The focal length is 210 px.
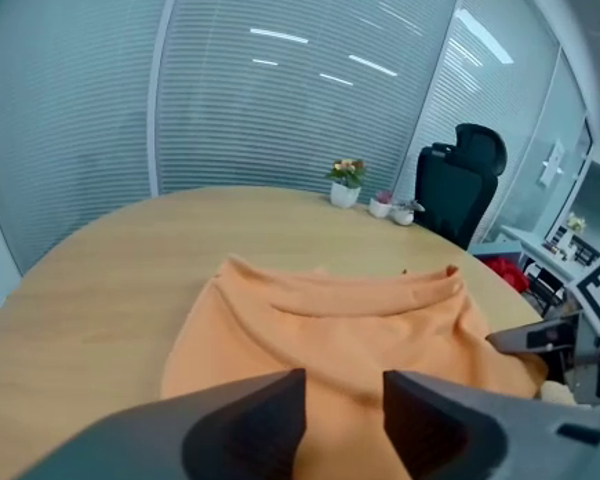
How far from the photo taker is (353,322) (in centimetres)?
21.0

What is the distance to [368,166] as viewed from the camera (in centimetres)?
93.2

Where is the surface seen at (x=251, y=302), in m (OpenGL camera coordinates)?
(-0.052, -0.064, -0.213)

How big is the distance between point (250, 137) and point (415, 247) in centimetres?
72.3

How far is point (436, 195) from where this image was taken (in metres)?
0.76

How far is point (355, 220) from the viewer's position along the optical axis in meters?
0.55

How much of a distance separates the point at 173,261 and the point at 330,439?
11.59 inches

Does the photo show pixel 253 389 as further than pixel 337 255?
No

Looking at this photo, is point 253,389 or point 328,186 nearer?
point 253,389

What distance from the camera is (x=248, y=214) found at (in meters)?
0.47

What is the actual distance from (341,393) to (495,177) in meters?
0.71

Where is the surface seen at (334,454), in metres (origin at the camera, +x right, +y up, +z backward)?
(0.014, -0.140, -0.094)

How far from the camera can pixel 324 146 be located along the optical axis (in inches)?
33.99

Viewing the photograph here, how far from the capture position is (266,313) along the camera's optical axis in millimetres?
207

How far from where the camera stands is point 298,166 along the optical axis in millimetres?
889

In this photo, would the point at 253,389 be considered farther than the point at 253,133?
No

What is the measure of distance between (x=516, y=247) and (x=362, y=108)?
0.89 meters

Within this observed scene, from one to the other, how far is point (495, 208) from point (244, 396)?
6.438 ft

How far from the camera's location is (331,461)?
9.6 cm

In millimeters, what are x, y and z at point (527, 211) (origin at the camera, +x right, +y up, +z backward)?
(2207, 381, -1310)

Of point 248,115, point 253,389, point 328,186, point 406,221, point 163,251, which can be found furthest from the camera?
point 328,186

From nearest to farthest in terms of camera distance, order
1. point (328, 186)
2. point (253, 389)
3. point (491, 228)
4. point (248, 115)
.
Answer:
point (253, 389) → point (248, 115) → point (328, 186) → point (491, 228)

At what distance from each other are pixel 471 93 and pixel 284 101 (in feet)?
3.13
